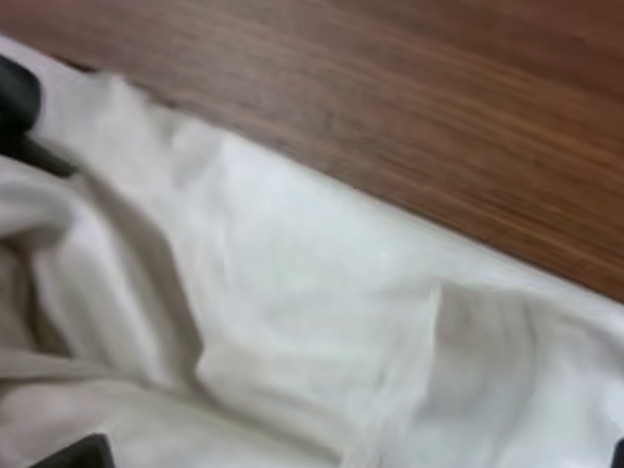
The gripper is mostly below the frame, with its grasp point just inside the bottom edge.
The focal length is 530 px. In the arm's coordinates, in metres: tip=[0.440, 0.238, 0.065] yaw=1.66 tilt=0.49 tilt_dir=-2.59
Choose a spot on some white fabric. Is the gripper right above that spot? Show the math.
White fabric: at (349, 354)
Going straight down, the gripper lands at: (426, 384)
Gap right in the image: about -0.025 m
Gap up in the image: about 0.008 m
Image right, in the arm's axes = (cos(yaw), sin(yaw)) = (cos(1.66), sin(1.66)) = (-0.089, 0.996)
Image up, in the arm's axes = (-sin(yaw), cos(yaw)) = (-0.996, -0.089)
Move = gap right * image right + gap up * image up = -0.025 * (-0.089, 0.996) + 0.008 * (-0.996, -0.089) = (-0.006, -0.026) m
Target = tip + move = (0.440, 0.238) + (-0.006, -0.026) = (0.434, 0.212) m
Length of the move = sqrt((-0.006)^2 + (-0.026)^2) = 0.027 m
Lined up (within 0.02 m)? 0.027 >= 0.02, so no
